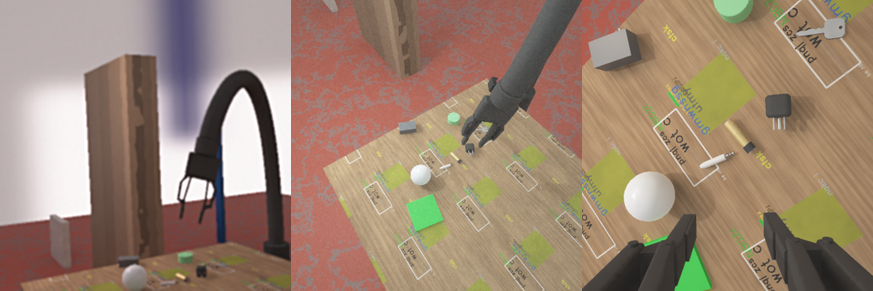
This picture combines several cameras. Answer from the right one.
Input: Compute the depth of point 596,37 in camera coordinates.
Output: Approximately 45.5 inches.
Input: Compute the depth of the ball at 649,196 in camera coordinates.
Output: Approximately 12.2 inches.
Input: Compute the depth of the battery at 739,135 in camera coordinates.
Output: Approximately 12.7 inches.
Input: Compute the depth of the plug at 715,160 in camera coordinates.
Output: Approximately 13.4 inches.
